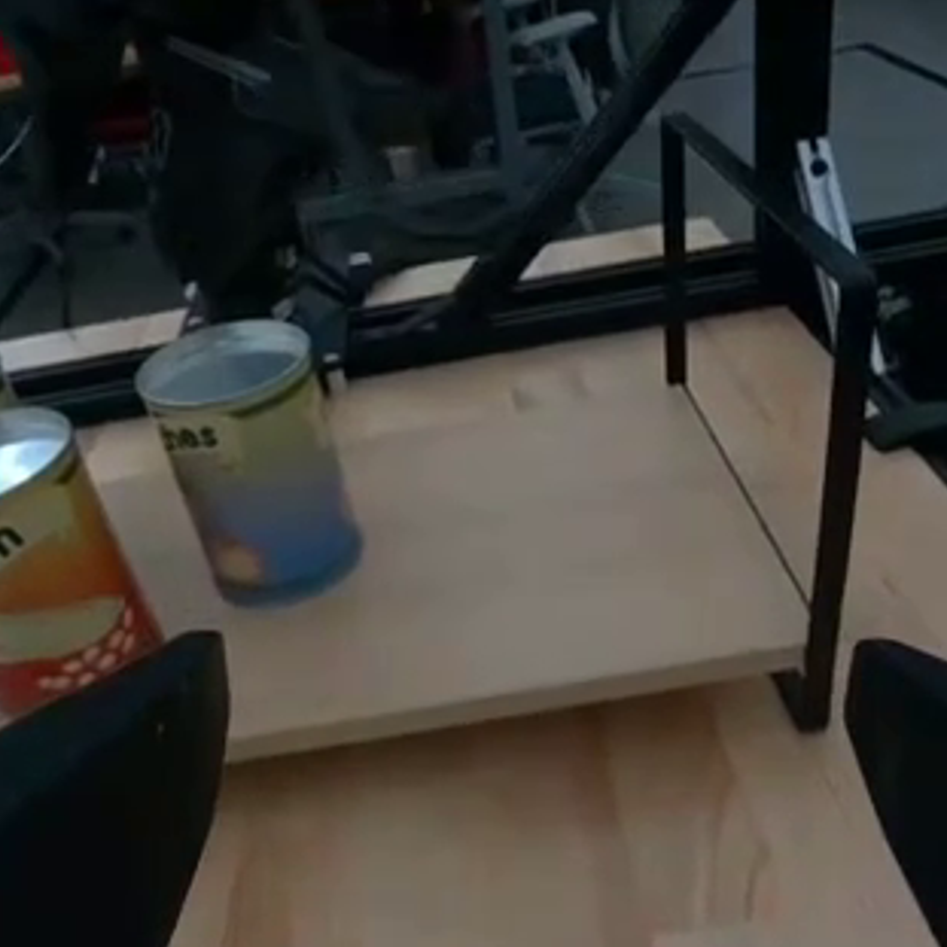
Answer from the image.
Give your best guess for how wide the blue-lidded can at 226,385 is. Report lengths in meters. Round it.
Answer: 0.06 meters
In the real world, how long is the blue-lidded can at 226,385 (meters)? Round it.
Answer: 0.11 meters
